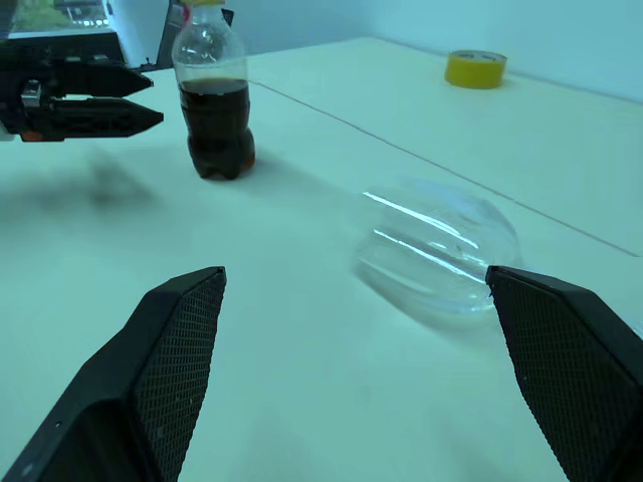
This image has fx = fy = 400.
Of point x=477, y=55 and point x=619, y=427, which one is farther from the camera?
Between point x=619, y=427 and point x=477, y=55, the object deeper in the scene is point x=477, y=55.
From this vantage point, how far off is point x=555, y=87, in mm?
Relative to the camera, point x=555, y=87 sits at a depth of 610 mm.
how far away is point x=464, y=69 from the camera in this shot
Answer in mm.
In camera coordinates, point x=464, y=69 has a depth of 587 mm.
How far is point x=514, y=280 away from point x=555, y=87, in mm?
A straight line from point x=514, y=280 to point x=555, y=87 would be 659 mm long.
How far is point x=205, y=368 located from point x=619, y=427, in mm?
From point x=205, y=368 to point x=619, y=427 it is 76 mm.
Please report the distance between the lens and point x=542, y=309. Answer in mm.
The depth of point x=542, y=309 is 80 mm.
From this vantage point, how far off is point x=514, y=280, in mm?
The depth at point x=514, y=280 is 91 mm.
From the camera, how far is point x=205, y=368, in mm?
The range from the camera to point x=205, y=368 is 87 mm.
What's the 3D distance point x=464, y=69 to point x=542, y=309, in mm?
Going straight from point x=464, y=69 to point x=542, y=309 covers 601 mm.
